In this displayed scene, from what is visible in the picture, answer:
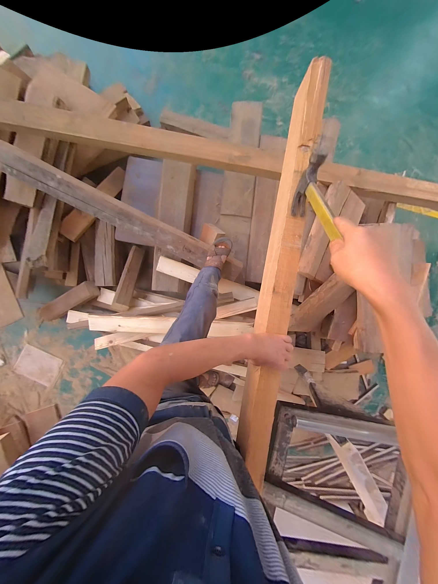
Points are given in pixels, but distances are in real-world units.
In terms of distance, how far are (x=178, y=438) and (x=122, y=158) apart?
60.90 inches

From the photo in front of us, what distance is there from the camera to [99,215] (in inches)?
36.75

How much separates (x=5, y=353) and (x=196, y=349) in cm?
159.3

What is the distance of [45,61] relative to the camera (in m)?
1.126

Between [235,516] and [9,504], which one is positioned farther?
[235,516]

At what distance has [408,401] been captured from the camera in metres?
0.208

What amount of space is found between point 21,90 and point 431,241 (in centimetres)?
297.2

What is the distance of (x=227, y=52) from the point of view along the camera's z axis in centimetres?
139.8

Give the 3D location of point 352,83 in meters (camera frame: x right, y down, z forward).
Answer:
(1.119, -1.751, 1.544)

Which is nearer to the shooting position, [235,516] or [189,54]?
[235,516]

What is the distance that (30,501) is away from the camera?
143 mm

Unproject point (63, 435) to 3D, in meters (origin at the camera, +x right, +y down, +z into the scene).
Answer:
(-0.157, 0.145, 0.185)

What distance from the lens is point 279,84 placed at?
4.577 ft

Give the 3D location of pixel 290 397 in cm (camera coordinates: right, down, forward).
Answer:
(53.2, 78.9, 137.5)

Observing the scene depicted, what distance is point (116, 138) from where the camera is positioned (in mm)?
871

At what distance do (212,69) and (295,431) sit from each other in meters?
2.848

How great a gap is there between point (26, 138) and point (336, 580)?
280.2 centimetres

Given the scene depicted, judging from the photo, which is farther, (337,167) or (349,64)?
(349,64)

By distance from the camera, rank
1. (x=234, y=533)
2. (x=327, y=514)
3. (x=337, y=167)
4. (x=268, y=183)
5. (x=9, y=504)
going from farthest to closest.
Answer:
(x=268, y=183)
(x=337, y=167)
(x=327, y=514)
(x=234, y=533)
(x=9, y=504)

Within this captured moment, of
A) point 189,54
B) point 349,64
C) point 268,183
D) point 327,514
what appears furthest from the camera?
point 349,64

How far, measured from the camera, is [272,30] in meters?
1.371

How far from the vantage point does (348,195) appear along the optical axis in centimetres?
96.0

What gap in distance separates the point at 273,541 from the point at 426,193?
5.117 ft
